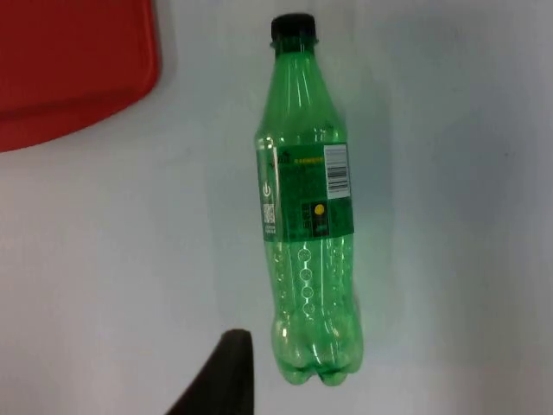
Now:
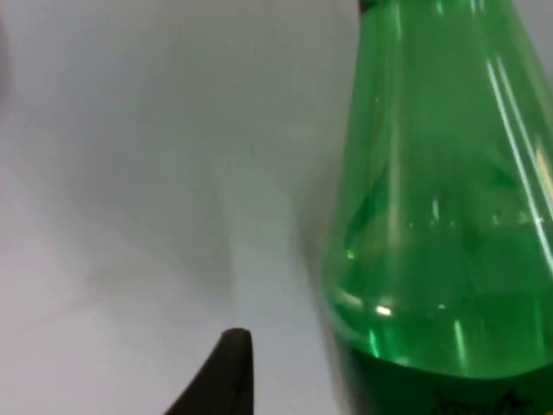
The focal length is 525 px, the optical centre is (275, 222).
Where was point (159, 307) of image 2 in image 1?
[207, 161]
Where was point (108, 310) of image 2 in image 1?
[188, 159]
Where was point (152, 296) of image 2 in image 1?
[205, 156]
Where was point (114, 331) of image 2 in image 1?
[189, 168]
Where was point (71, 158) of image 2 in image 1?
[187, 99]
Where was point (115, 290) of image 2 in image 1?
[192, 151]
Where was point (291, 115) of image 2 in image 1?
[265, 92]
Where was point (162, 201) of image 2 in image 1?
[215, 119]
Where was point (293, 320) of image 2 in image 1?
[256, 173]
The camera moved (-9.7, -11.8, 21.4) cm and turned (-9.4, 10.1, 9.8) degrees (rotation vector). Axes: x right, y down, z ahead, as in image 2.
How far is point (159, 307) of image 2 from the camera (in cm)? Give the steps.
Same point in image 1: (207, 161)
Lens distortion: small
Corrected for the turn = (207, 161) rotated by (9.4, -10.1, -9.8) degrees = (88, 89)
Disparity in y = 89 − 307 = -218 px
Pixels from centre = 89 − 222 = -133 px
Depth = (focal length × move down − pixels from centre × move ahead) / disparity = (525 × (-11.8) − (-133) × 21.4) / (-218) = (-6195 − (-2846.2)) / (-218) = -3348.8 / (-218) = 15.4 cm
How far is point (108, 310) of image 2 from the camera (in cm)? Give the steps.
Same point in image 1: (188, 159)
Lens distortion: small
Corrected for the turn = (188, 159) rotated by (9.4, -10.1, -9.8) degrees = (66, 90)
Disparity in y = 90 − 310 = -220 px
Pixels from centre = 90 − 222 = -132 px
Depth = (focal length × move down − pixels from centre × move ahead) / disparity = (525 × (-11.8) − (-132) × 21.4) / (-220) = (-6195 − (-2824.8)) / (-220) = -3370.2 / (-220) = 15.3 cm
